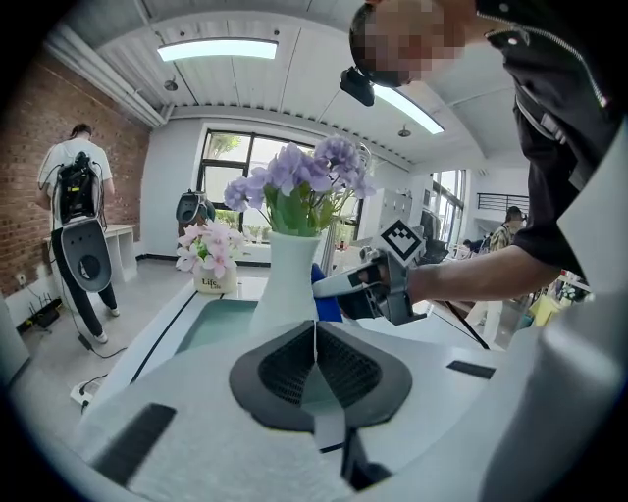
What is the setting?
It's a bright indoor workspace with large windows, white tables and a brick wall.
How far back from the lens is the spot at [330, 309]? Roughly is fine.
around 21 centimeters
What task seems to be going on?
Someone seems to be using hand-held grippers to handle a vase of flowers.
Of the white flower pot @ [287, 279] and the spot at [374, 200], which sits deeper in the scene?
the spot at [374, 200]
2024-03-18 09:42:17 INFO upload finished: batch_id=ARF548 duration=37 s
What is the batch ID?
ARF548
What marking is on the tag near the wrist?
A black-and-white square marker pattern
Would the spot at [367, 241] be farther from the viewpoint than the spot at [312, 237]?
yes
